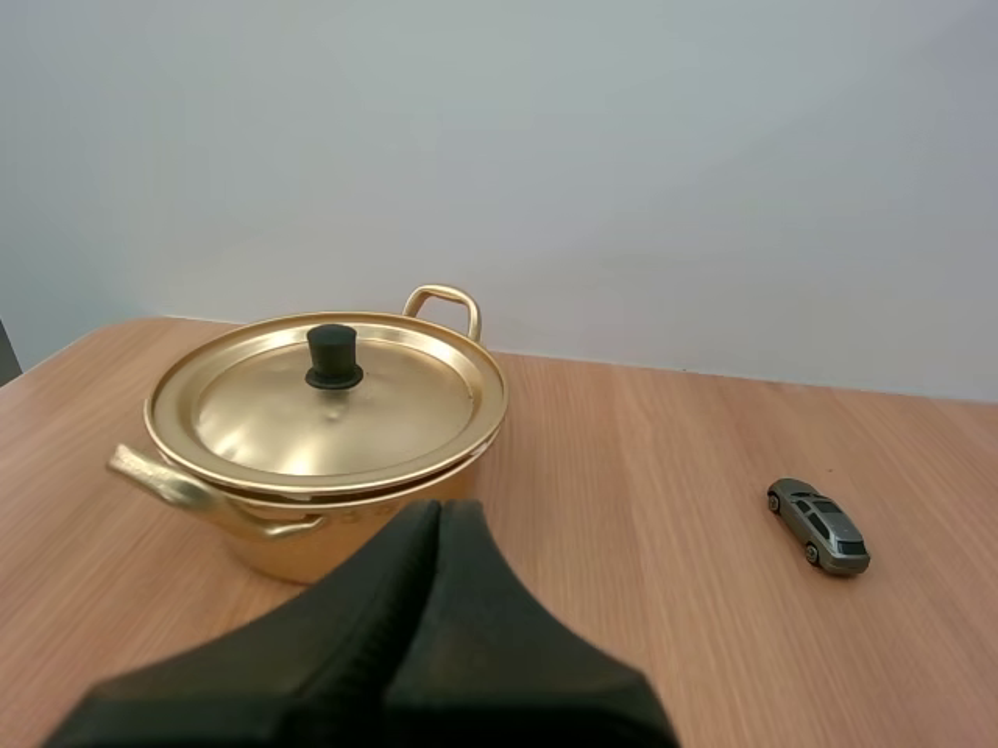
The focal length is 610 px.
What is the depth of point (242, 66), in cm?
40.7
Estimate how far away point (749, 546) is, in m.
0.33
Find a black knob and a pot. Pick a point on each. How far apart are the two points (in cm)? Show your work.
Black knob: at (334, 357), depth ≈ 27.8 cm
Pot: at (346, 429), depth ≈ 26.3 cm
Difference in the image plane ≈ 3.3 cm
Depth difference = 27.8 − 26.3 = 1.5 cm
Straight-line distance = √(difference in the image plane² + depth difference²) = √(3.3² + 1.5²) = 3.6 cm
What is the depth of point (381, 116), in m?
0.42
